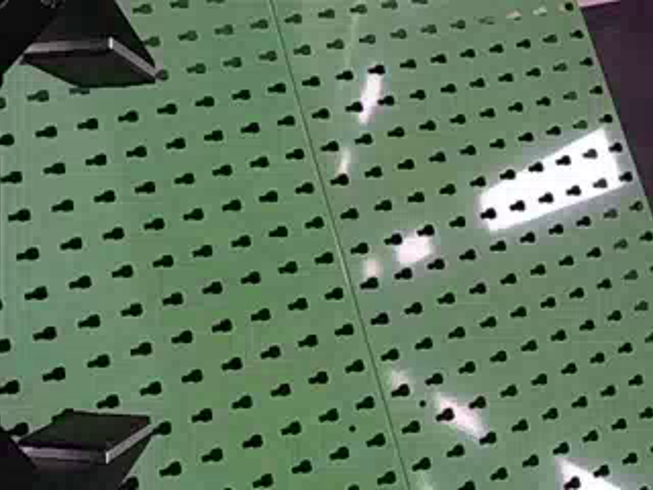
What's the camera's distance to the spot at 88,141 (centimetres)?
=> 56.8 cm
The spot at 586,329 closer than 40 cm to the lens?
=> no
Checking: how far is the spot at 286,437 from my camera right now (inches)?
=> 20.7 in
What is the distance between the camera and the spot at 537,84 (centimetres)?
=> 63.9 cm
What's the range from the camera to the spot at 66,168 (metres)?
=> 0.562 m
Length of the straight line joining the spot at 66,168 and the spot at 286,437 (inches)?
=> 16.5 in
